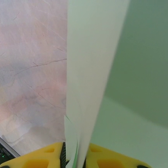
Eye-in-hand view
The approach depth from the fingertips to the paper at pixel (102,57) is about 38 millimeters.
The lateral shift required before the jaws line up with the paper at pixel (102,57) is 21 millimeters right.
